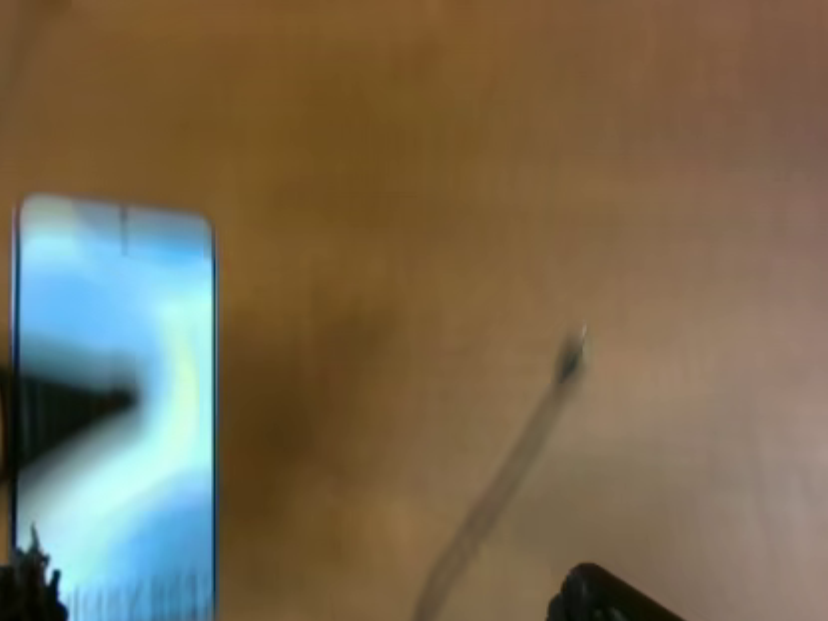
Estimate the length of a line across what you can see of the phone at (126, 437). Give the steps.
True span ≈ 6.8 cm
Endpoints: (17, 436), (214, 438)
Apparent span = √((214 - 17)² + (438 - 436)²) = 197 px
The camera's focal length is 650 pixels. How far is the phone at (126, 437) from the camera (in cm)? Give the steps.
Distance = focal length × true span / apparent span = 650 × 6.8 / 197 = 22.4 cm
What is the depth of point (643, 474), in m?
0.343
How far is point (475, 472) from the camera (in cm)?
38.5
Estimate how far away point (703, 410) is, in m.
0.337
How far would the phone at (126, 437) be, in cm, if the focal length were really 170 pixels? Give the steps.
Distance = focal length × true span / apparent span = 170 × 6.8 / 197 = 5.9 cm
